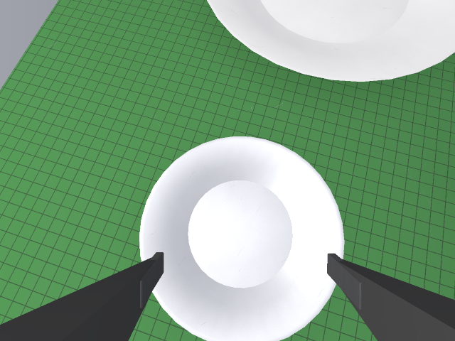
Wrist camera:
Is the gripper lined up with pixel (266, 271) to within 49 mm? Return a boolean.
True
Should the hand be moved left or right to match up with pixel (411, 72)? Reply in plain English.
In this image, pixel (411, 72) sits on the gripper's right.
How far above or below the gripper's pointing line is the plate at (242, 240) in the wrist camera image? Reply in plain English.
On the wrist cam picture, the plate at (242, 240) is away from where the fingers aim, vertically, by 4 mm up.
Determine whether pixel (47, 264) is positioned to the right of the gripper in the frame. Return a boolean.
False
Forward distance along the gripper's axis, fingertips to the plate at (242, 240)? Reply in plain English.
The approach depth from the fingertips to the plate at (242, 240) is about 32 mm.
